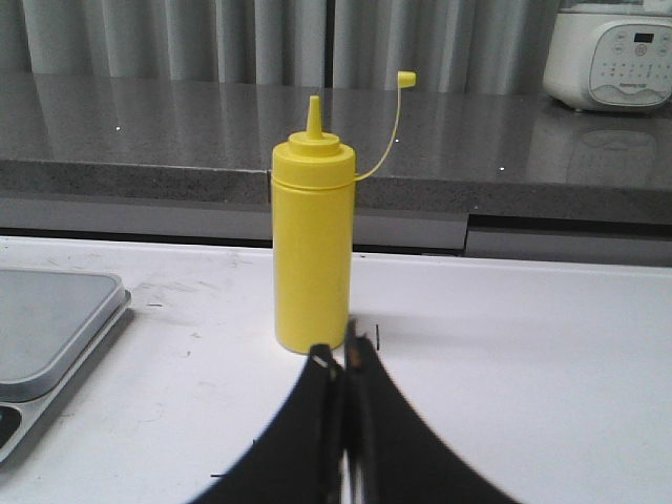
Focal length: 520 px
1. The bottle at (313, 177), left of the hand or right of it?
Left, that's it.
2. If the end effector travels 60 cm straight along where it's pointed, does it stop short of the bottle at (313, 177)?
No
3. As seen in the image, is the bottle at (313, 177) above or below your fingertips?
The bottle at (313, 177) appears above the fingertips in the image.
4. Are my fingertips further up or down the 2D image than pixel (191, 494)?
The fingertips are further up in the 2D image.
